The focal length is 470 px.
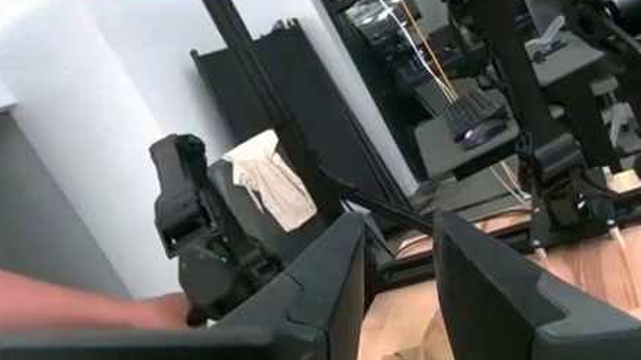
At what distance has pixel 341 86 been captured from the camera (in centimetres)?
368.9

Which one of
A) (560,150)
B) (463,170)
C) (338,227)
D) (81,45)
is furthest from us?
(81,45)

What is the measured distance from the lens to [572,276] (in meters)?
0.611

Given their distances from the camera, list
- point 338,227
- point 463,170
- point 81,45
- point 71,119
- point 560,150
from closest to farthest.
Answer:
1. point 338,227
2. point 560,150
3. point 463,170
4. point 81,45
5. point 71,119

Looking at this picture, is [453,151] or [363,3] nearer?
[453,151]

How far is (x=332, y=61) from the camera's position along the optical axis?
3.646 m

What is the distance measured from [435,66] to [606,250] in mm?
2986

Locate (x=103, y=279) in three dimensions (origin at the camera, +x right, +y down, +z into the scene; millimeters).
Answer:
(-1659, 758, 3824)

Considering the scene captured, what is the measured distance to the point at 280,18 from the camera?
11.866 feet

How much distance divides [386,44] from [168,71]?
159.7 centimetres

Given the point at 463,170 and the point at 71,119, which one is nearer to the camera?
the point at 463,170

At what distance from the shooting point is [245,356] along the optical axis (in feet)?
0.121

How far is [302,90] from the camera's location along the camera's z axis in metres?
3.539

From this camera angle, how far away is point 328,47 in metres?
3.620

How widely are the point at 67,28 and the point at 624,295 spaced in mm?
3520

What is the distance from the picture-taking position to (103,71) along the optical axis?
319.0 cm

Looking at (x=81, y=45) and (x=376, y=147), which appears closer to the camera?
(x=81, y=45)

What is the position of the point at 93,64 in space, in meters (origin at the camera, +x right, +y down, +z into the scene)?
(-1.497, -0.770, 3.201)

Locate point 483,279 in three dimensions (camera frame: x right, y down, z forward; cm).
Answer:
(2.6, 1.5, 7.3)

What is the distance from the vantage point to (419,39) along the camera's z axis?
135.24 inches

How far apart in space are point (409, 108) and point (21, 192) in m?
2.949

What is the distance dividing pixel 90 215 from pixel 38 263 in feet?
1.520

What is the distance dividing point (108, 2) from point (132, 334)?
365.8cm
